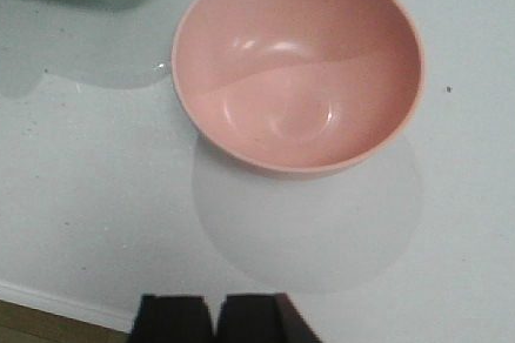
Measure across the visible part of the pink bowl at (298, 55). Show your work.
Actual size: about 13.3 cm
Edges: (173, 65), (421, 65)
Size in the image = 421 - 173 = 248 px
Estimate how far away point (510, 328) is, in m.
0.32
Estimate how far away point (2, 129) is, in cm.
36.5
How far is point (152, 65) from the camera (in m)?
0.38
